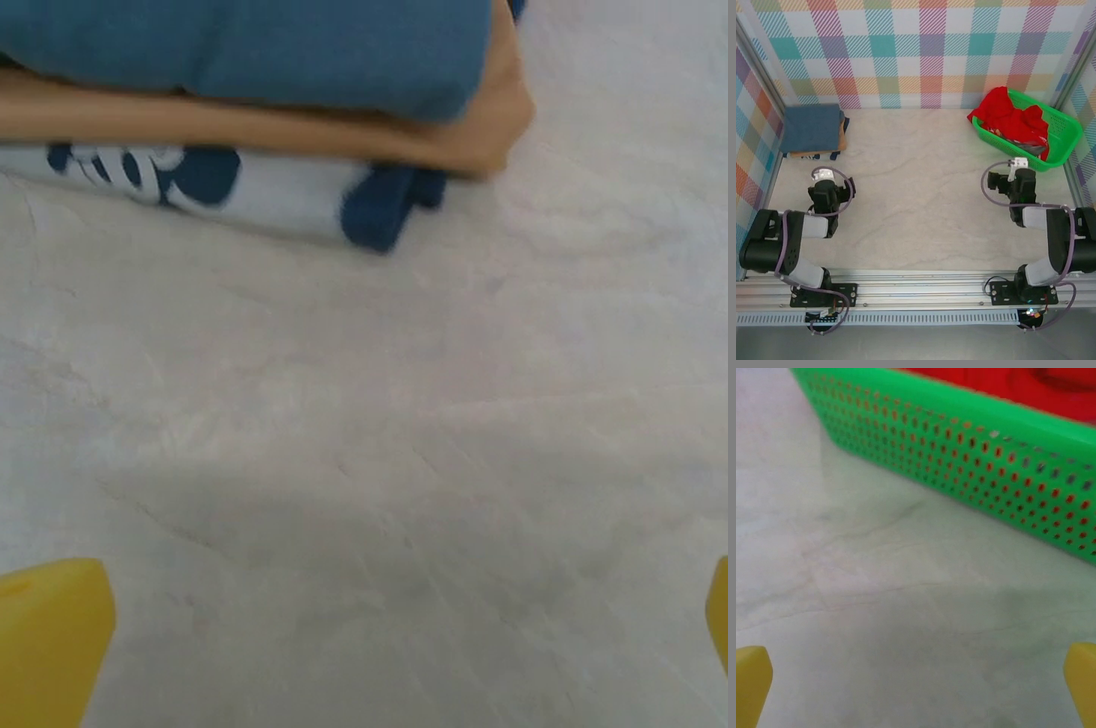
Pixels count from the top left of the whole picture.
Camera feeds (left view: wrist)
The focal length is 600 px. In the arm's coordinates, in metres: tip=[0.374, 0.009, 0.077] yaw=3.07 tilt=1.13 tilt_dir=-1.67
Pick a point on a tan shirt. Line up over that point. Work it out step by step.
Tan shirt: pixel (230, 122)
Going straight down, the gripper lands at: (392, 672)
Offset right in the image ≈ -0.059 m
Offset up in the image ≈ 0.167 m
Image right, in the arm's axes = (cos(yaw), sin(yaw)) = (cos(3.07), sin(3.07)) = (-0.997, 0.072)
Image up, in the arm's axes = (-sin(yaw), cos(yaw)) = (-0.072, -0.997)
Move = offset right × image right + offset up × image up = -0.059 × (-0.997, 0.072) + 0.167 × (-0.072, -0.997) = (0.047, -0.171) m
New position = tip + move = (0.374, 0.009) + (0.047, -0.171) = (0.421, -0.162) m
Length of the move = √(0.047² + (-0.171)²) = 0.177 m
Already lined up (within 0.02 m)? 0.177 ≥ 0.02, so no
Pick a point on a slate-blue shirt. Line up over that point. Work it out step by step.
Slate-blue shirt: pixel (230, 38)
Going straight down, the gripper lands at: (392, 672)
Offset right in the image ≈ -0.053 m
Offset up in the image ≈ 0.160 m
Image right, in the arm's axes = (cos(yaw), sin(yaw)) = (cos(3.07), sin(3.07)) = (-0.997, 0.072)
Image up, in the arm's axes = (-sin(yaw), cos(yaw)) = (-0.072, -0.997)
Move = offset right × image right + offset up × image up = -0.053 × (-0.997, 0.072) + 0.160 × (-0.072, -0.997) = (0.041, -0.163) m
New position = tip + move = (0.374, 0.009) + (0.041, -0.163) = (0.415, -0.154) m
Length of the move = √(0.041² + (-0.163)²) = 0.168 m
Already lined up (within 0.02 m)? 0.168 ≥ 0.02, so no
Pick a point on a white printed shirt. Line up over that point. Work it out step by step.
White printed shirt: pixel (185, 179)
Going straight down, the gripper lands at: (392, 672)
Offset right in the image ≈ -0.076 m
Offset up in the image ≈ 0.156 m
Image right, in the arm's axes = (cos(yaw), sin(yaw)) = (cos(3.07), sin(3.07)) = (-0.997, 0.072)
Image up, in the arm's axes = (-sin(yaw), cos(yaw)) = (-0.072, -0.997)
Move = offset right × image right + offset up × image up = -0.076 × (-0.997, 0.072) + 0.156 × (-0.072, -0.997) = (0.065, -0.161) m
New position = tip + move = (0.374, 0.009) + (0.065, -0.161) = (0.439, -0.152) m
Length of the move = √(0.065² + (-0.161)²) = 0.174 m
Already lined up (within 0.02 m)? 0.174 ≥ 0.02, so no
